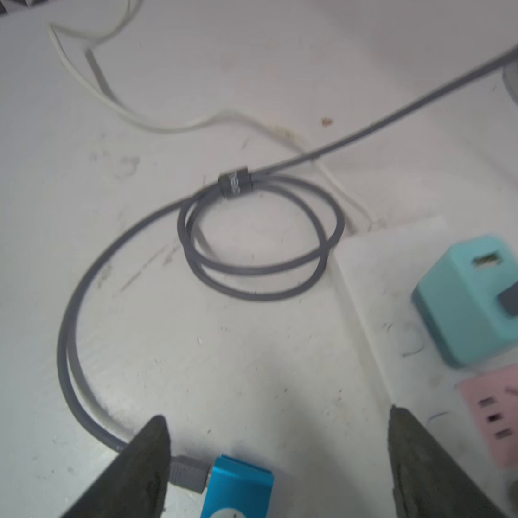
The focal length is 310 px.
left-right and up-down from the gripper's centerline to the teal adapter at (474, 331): 9.2 centimetres right, then 0.1 centimetres up
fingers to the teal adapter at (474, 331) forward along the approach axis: 4.1 centimetres
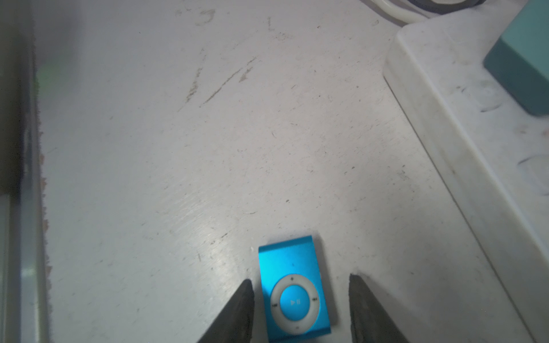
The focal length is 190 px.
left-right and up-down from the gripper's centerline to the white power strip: 9.0 centimetres right, then 6.2 centimetres up
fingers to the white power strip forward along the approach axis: 2.4 centimetres
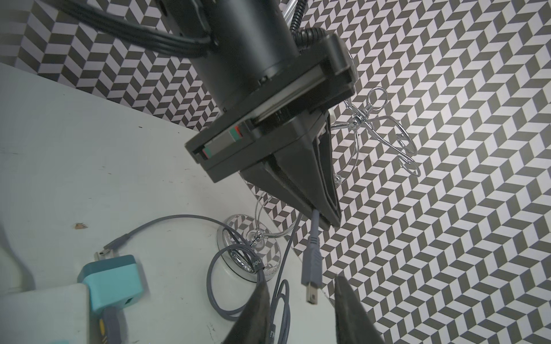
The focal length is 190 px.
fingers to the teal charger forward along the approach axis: 7.3 centimetres
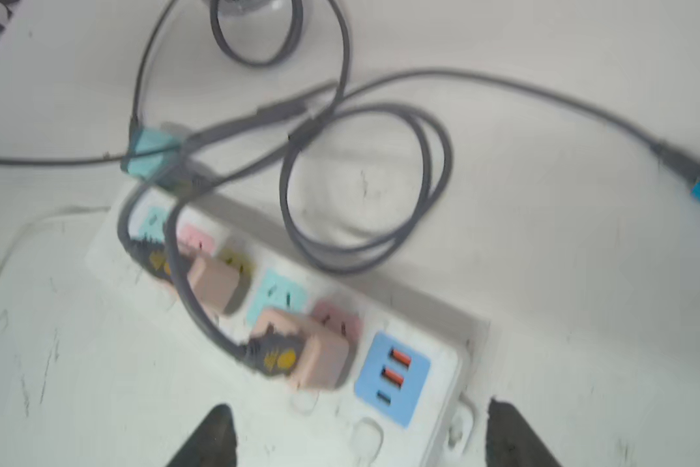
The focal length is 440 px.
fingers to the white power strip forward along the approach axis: 7.9 centimetres
